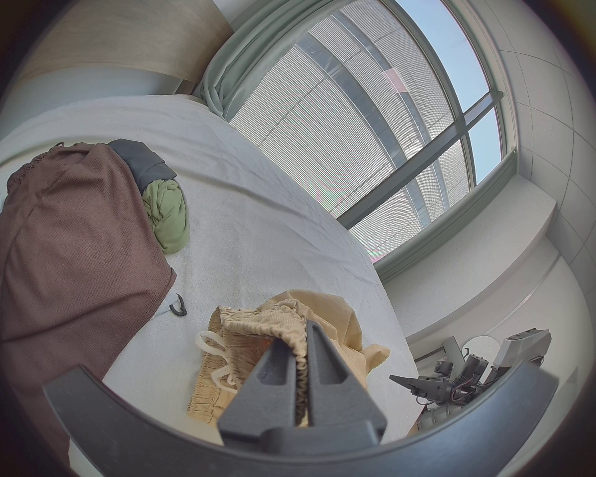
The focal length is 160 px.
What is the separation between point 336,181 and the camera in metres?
1.326

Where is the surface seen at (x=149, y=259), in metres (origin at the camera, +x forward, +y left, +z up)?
(0.167, 0.198, -0.029)

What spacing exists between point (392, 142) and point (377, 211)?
64.3 cm

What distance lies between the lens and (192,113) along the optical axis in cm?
54.3

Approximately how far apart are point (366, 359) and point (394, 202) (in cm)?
150.5

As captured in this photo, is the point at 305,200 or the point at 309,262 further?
the point at 305,200

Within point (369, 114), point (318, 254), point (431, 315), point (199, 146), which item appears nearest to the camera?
point (199, 146)

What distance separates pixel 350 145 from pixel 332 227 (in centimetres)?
68.5

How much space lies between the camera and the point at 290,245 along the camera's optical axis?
1.660ft

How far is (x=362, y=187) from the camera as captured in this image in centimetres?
136.8

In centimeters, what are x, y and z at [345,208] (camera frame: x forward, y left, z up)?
(150.1, -46.7, 28.4)

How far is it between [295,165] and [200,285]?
1192 millimetres

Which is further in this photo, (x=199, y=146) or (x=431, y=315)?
(x=431, y=315)

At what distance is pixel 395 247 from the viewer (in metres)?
1.740

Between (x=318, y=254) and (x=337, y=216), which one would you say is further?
(x=337, y=216)

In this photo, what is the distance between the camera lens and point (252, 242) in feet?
1.248

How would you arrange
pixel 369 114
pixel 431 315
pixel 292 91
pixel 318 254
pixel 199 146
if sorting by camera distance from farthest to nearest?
pixel 431 315
pixel 369 114
pixel 292 91
pixel 318 254
pixel 199 146

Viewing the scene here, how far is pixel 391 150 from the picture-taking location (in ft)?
3.795

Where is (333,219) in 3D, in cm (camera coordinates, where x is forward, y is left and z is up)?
(126.2, -29.0, 14.8)

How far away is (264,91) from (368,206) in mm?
1243

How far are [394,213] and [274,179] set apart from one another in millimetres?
1289

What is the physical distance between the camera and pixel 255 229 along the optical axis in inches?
16.53

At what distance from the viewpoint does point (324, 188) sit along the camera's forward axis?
1.358 meters
